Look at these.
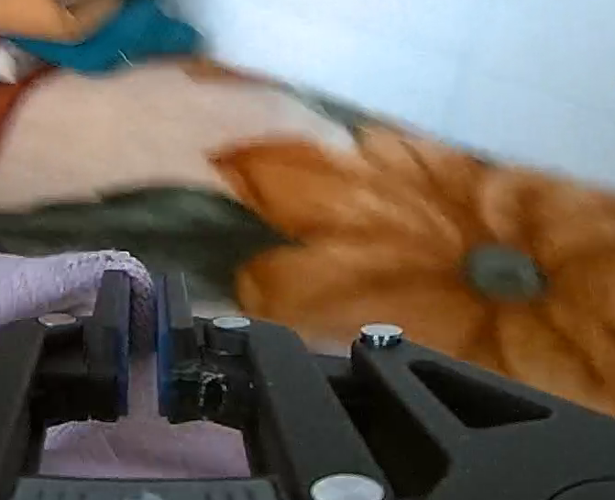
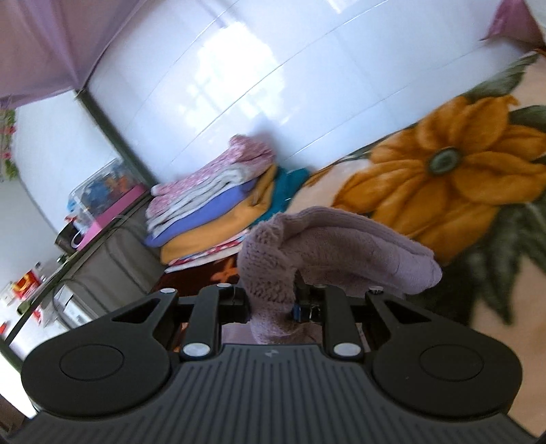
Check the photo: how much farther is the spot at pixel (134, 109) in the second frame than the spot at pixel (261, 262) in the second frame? 71.6 cm behind.
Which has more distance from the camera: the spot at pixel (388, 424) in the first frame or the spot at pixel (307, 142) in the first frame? That's the spot at pixel (307, 142) in the first frame.
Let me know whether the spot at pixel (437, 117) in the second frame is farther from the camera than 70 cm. no
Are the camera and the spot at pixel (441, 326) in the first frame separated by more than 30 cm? yes
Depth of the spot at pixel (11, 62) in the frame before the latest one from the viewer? That's 56.0 cm.
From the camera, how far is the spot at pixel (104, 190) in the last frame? Approximately 84.9 cm.
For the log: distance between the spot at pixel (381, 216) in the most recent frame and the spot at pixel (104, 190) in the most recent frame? Roughly 96.3 cm.
